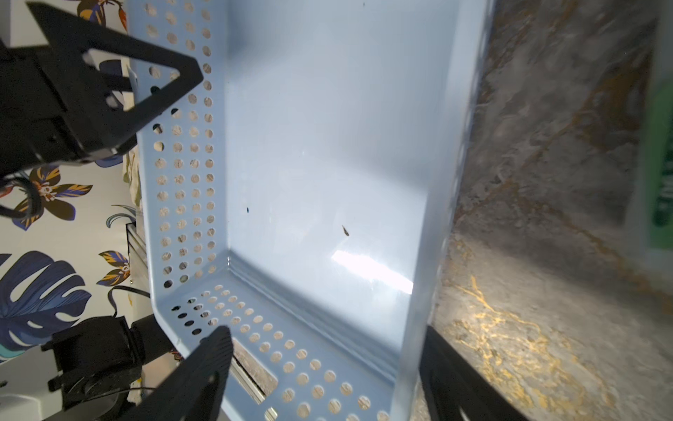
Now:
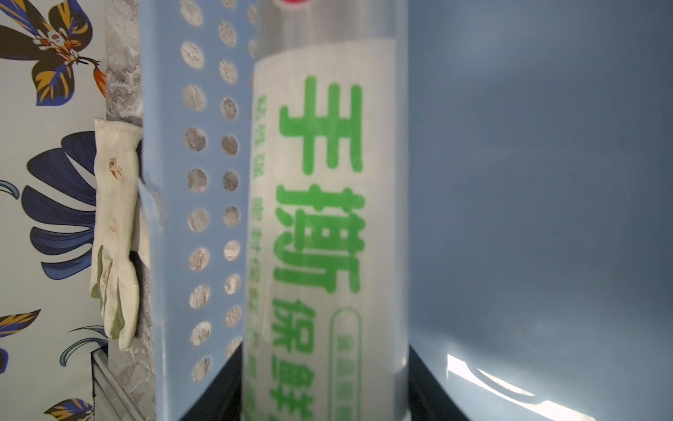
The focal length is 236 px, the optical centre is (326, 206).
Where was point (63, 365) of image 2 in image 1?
[108, 227]
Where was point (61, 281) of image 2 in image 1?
[105, 169]
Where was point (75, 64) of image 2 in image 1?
[105, 6]
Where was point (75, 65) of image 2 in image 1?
[106, 6]
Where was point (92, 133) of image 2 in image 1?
[119, 61]
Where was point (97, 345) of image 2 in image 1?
[129, 220]
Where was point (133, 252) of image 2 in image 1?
hidden
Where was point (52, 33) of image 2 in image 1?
out of view
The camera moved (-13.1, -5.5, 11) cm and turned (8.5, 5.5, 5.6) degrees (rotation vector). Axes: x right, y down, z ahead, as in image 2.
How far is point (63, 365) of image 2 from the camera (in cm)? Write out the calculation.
In image 1: (108, 227)
Lens distortion: small, but non-square pixels can throw off triangulation
Depth: about 35.2 cm
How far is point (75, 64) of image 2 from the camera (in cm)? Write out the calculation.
In image 1: (105, 6)
Lens distortion: small, but non-square pixels can throw off triangulation
Depth: about 32.3 cm
